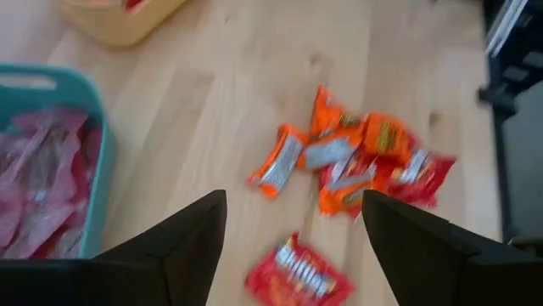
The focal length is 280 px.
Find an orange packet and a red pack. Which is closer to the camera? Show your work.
Orange packet: pixel (270, 177), depth ≈ 29.0 cm
Red pack: pixel (294, 279), depth ≈ 26.2 cm
Compare the depths: 26.2 < 29.0
Closer to the camera: red pack
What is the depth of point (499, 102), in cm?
38.6
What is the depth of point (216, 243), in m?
0.091
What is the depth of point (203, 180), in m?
0.295
